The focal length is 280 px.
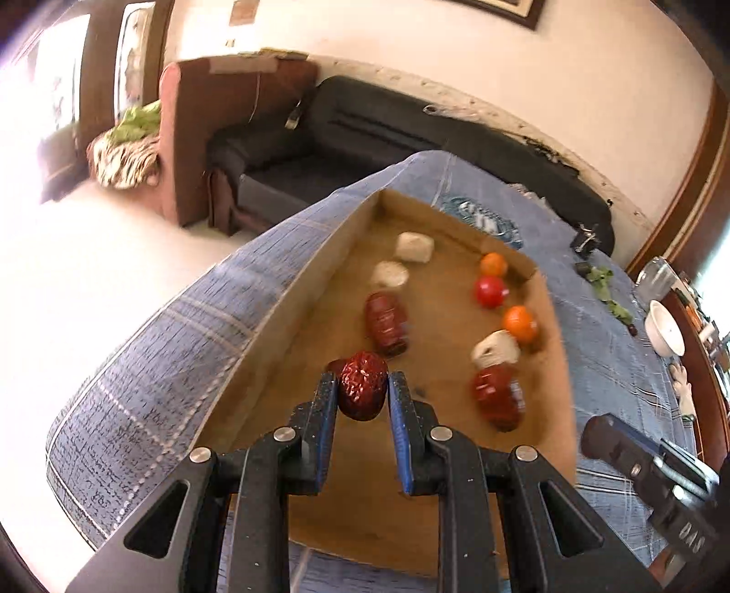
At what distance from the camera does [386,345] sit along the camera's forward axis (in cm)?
17.2

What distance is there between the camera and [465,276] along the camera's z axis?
0.27 metres

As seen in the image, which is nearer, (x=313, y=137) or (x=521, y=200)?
(x=521, y=200)

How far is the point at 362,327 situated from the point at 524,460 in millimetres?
143

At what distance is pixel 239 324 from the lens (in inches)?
6.42

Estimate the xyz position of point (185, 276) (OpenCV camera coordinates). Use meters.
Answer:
(-0.805, -0.138, 1.082)

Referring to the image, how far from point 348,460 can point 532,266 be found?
275 millimetres

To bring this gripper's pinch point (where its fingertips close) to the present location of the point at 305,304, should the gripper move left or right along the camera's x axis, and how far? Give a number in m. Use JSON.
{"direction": "left", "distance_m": 0.037}

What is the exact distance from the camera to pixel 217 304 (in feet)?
0.55

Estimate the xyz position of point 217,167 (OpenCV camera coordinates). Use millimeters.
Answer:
(-703, -669, 1098)

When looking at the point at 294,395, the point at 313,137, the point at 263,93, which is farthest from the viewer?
the point at 313,137

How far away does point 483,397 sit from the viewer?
162 millimetres

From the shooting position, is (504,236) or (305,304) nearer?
(305,304)

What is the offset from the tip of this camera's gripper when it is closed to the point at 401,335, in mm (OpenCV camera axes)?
(24, -17, 43)

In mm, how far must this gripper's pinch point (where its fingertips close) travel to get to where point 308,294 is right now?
74

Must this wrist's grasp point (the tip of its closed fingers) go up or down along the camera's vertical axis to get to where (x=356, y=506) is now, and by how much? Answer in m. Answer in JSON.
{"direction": "down", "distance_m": 0.066}

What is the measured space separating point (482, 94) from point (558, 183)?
62.6 centimetres

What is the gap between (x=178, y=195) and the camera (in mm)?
1096

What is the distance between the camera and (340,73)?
1290 mm

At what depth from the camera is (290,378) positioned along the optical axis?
6.10 inches

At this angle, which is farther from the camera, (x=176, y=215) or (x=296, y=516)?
(x=176, y=215)

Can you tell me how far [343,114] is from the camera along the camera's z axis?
1239 mm

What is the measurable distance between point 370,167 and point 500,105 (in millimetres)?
821

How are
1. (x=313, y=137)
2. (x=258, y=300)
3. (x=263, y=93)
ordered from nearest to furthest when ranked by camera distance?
1. (x=258, y=300)
2. (x=263, y=93)
3. (x=313, y=137)

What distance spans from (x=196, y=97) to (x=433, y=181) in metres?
1.14

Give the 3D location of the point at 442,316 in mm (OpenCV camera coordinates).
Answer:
(64, 8, 222)

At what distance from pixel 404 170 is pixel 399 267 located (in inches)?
11.78
